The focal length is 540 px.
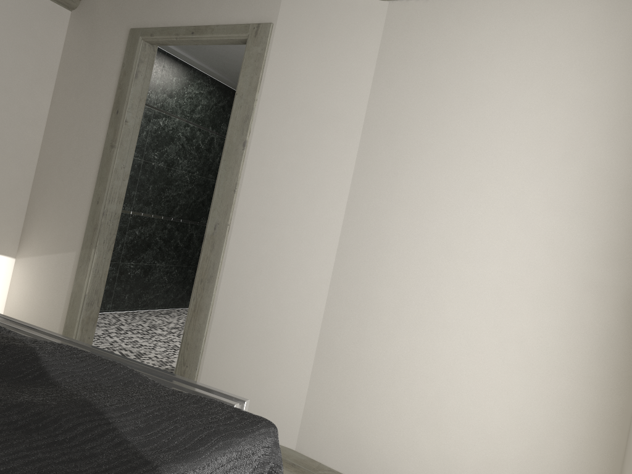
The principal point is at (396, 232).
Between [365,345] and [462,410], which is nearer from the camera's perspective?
[462,410]

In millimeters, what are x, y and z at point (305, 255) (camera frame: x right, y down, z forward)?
(-543, 133, 3216)

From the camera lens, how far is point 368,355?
2961 mm

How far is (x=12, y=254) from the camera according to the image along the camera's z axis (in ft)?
14.9

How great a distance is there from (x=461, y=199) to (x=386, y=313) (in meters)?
0.75

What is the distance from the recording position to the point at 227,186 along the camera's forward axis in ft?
11.3

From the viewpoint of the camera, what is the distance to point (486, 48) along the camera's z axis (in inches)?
112

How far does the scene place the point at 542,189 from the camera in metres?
2.61

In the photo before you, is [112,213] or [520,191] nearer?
[520,191]

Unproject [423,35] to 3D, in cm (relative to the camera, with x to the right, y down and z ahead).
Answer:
(15, -112, 305)

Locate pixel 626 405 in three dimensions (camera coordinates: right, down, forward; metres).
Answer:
(0.99, 0.74, 2.32)

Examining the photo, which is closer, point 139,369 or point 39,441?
point 39,441

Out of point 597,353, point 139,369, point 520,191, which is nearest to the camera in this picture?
point 139,369

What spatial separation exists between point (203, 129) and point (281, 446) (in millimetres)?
4405

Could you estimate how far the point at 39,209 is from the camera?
14.8 ft

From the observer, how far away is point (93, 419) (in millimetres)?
1124

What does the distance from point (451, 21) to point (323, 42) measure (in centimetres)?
83

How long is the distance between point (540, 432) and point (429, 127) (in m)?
1.64

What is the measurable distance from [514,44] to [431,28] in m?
0.51

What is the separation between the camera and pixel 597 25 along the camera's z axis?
2.58 metres

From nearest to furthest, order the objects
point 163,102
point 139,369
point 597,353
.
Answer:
point 139,369 → point 597,353 → point 163,102

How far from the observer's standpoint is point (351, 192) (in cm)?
315

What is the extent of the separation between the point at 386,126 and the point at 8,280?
369cm
